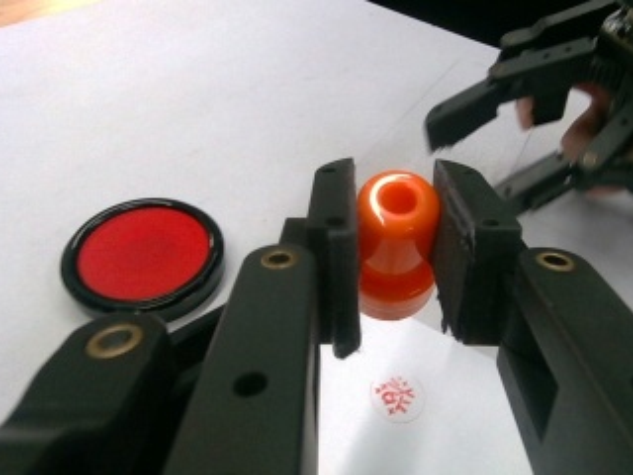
> The red disc located at (143,252) less wide than 0.035 m? Return a boolean.
False
> The small orange plastic stamp located at (396,196) or the red disc located at (143,252): which one is nearer the camera? Reply in plain English.
The closer one is the small orange plastic stamp.
